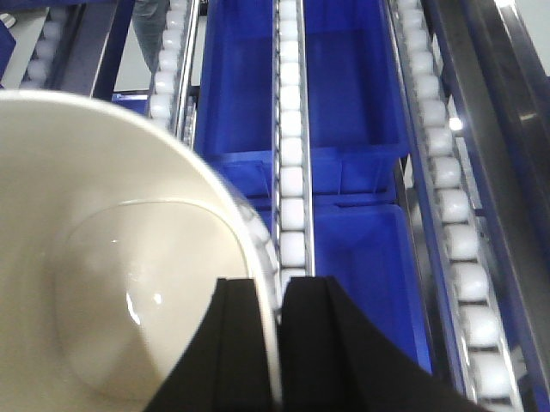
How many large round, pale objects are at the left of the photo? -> There is one.
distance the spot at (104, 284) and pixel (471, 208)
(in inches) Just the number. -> 13.1
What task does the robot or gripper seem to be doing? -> Handling a round, pale object
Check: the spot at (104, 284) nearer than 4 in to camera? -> No
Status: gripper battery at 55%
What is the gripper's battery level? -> 55%
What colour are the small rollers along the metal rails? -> White
